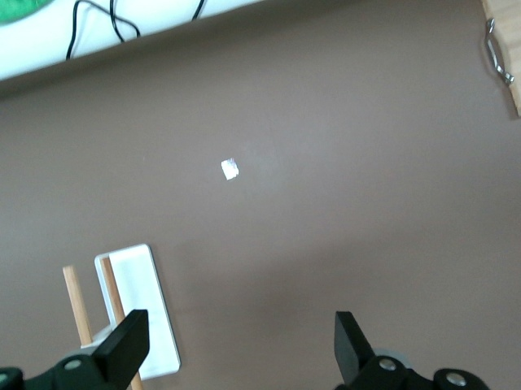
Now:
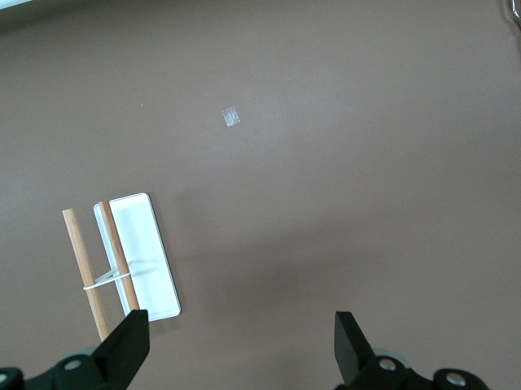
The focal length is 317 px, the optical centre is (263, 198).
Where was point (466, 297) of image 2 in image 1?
[476, 347]
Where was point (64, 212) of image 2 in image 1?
[64, 269]
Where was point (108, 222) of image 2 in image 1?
[108, 277]
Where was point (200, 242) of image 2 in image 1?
[200, 293]
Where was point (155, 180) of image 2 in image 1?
[156, 232]
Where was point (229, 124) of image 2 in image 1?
[228, 177]
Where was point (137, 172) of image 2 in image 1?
[138, 224]
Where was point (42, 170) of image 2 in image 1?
[45, 223]
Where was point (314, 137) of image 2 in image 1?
[312, 187]
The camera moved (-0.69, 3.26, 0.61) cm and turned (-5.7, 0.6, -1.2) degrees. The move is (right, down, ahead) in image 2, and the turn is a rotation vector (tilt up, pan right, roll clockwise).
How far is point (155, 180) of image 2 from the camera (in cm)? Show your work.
In image 1: (156, 232)
Lens distortion: small
Without the rotation = (156, 232) rotated by (5.7, -0.6, 1.2) degrees = (153, 198)
Shift in y = 198 - 180 = 18 px
Pixels from centre = 198 - 198 = 0 px
Depth = (focal length * move down - pixels from centre * move ahead) / shift = (317 * 3.26 - 0 * 0.61) / 18 = (1033.42 - 0) / 18 = 1033.42 / 18 = 57.4 cm
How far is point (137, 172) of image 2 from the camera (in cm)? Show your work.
In image 1: (138, 224)
Lens distortion: small
Without the rotation = (138, 224) rotated by (5.7, -0.6, 1.2) degrees = (134, 190)
Shift in y = 190 - 172 = 18 px
Pixels from centre = 190 - 198 = -8 px
Depth = (focal length * move down - pixels from centre * move ahead) / shift = (317 * 3.26 - (-8) * 0.61) / 18 = (1033.42 - (-4.88)) / 18 = 1038.3 / 18 = 57.7 cm
